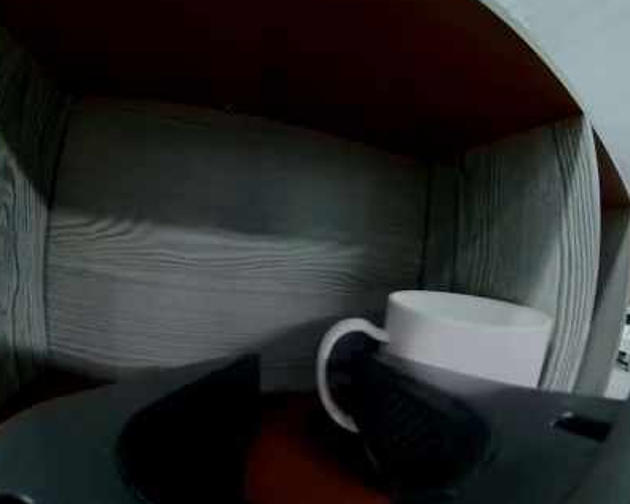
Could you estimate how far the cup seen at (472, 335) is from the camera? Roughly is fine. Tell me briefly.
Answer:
9 cm, roughly.
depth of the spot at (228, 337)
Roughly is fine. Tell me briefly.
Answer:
It's 16 cm away.
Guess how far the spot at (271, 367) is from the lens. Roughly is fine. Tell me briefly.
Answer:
Roughly 17 cm from the viewpoint.
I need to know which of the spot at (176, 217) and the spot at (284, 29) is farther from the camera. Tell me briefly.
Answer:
The spot at (176, 217) is the more distant one.
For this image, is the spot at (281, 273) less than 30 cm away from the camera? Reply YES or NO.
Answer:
YES
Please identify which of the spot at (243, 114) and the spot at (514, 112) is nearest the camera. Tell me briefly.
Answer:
Pretty sure it's the spot at (514, 112).
